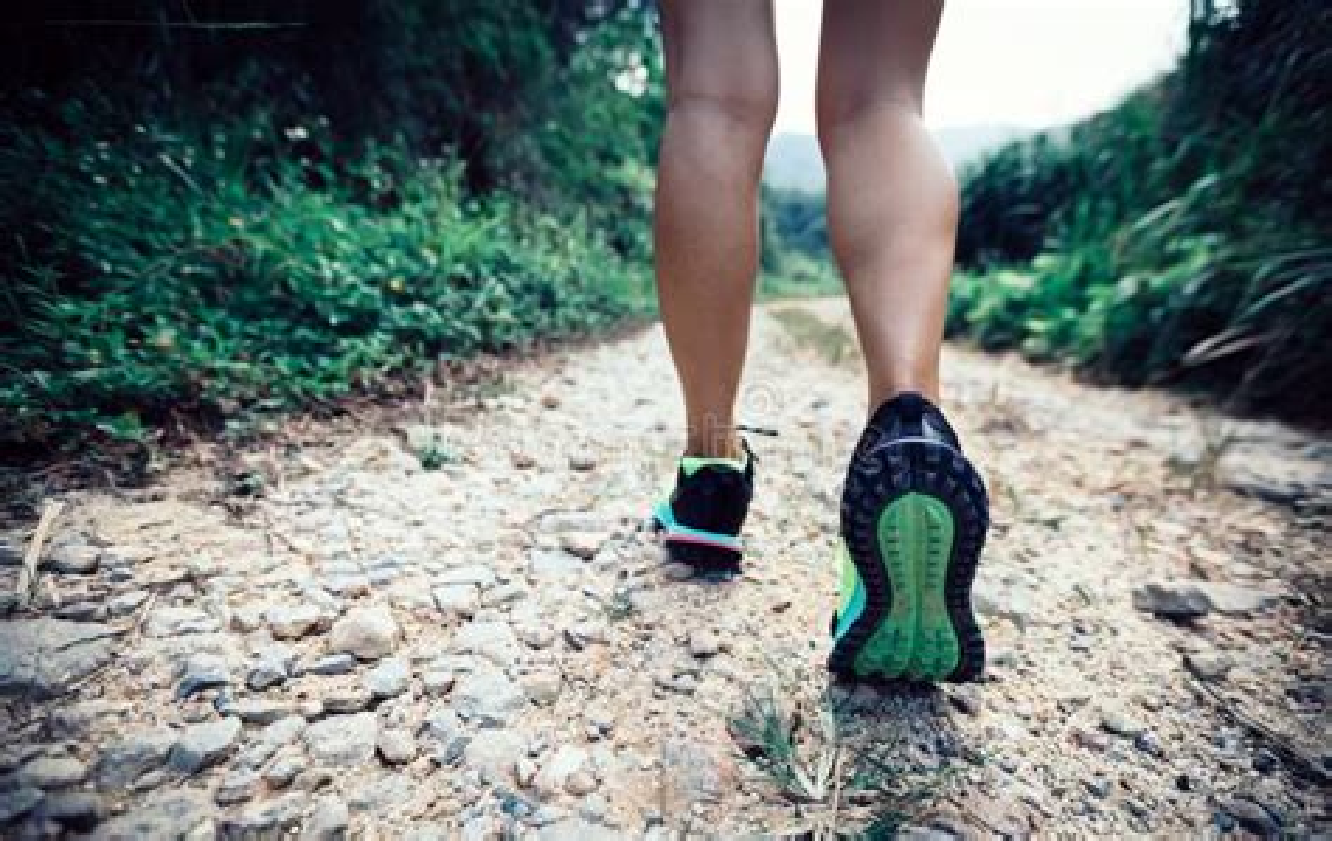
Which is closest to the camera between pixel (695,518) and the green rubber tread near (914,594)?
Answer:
The green rubber tread near (914,594).
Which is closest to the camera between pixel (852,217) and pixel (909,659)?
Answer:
Pixel (909,659).
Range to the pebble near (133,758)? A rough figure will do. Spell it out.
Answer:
Forty-three centimetres.
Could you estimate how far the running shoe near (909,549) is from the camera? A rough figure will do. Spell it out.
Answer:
Forty-seven centimetres.
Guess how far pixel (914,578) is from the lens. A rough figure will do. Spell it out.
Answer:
Forty-seven centimetres.
